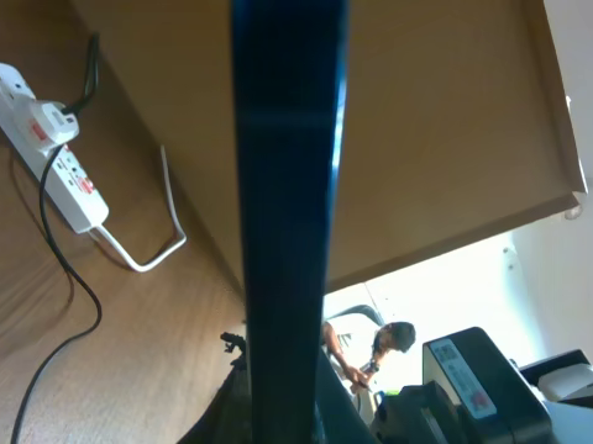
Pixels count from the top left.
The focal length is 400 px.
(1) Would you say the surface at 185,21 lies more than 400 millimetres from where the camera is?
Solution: Yes.
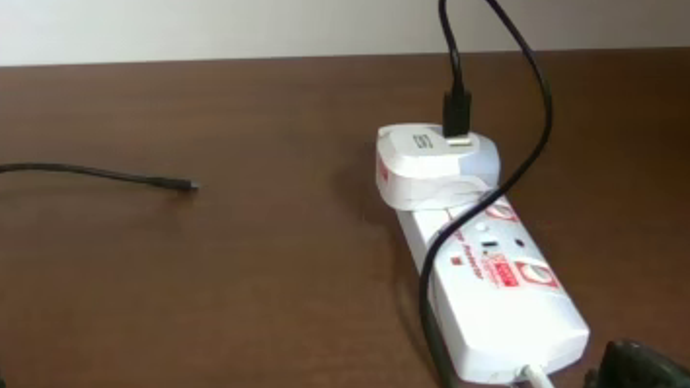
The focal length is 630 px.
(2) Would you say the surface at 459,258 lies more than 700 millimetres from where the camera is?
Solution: No.
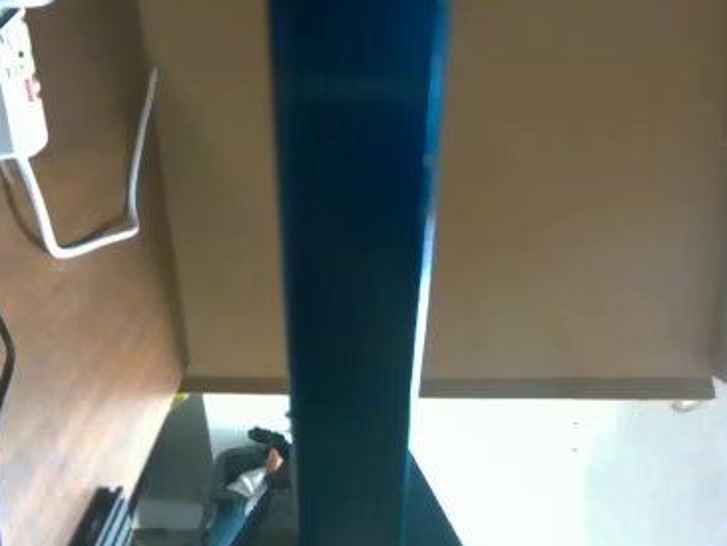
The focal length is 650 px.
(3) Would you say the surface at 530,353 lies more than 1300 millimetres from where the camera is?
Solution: No.
